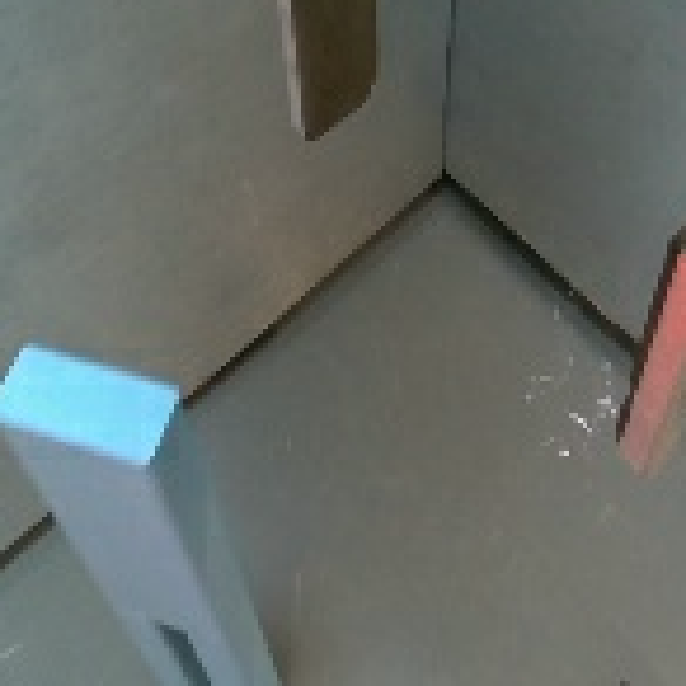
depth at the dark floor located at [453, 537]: 31 cm
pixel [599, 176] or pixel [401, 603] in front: pixel [401, 603]
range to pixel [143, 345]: 34 cm
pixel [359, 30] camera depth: 15 cm
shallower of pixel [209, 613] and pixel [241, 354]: pixel [209, 613]
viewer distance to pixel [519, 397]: 34 cm
